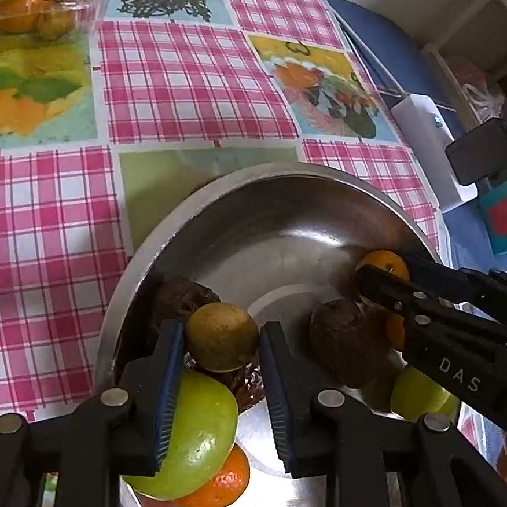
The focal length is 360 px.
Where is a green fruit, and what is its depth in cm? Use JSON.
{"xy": [208, 410], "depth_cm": 10.5}
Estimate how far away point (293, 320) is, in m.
0.190
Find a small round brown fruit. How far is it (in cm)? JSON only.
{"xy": [220, 329], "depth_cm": 11.6}
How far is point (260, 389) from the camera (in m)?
0.141
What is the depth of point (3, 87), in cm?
16.7
